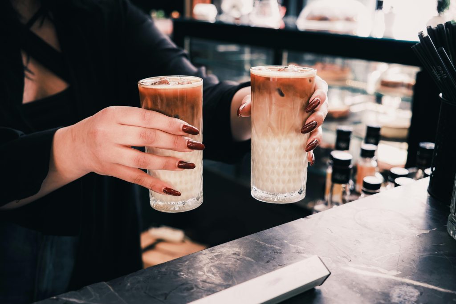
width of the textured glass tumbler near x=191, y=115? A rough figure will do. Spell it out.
Six centimetres
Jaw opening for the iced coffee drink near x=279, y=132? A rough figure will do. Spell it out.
Six centimetres
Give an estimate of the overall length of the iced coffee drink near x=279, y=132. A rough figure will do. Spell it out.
Fifteen centimetres
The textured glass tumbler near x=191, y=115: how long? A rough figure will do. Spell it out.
Fifteen centimetres
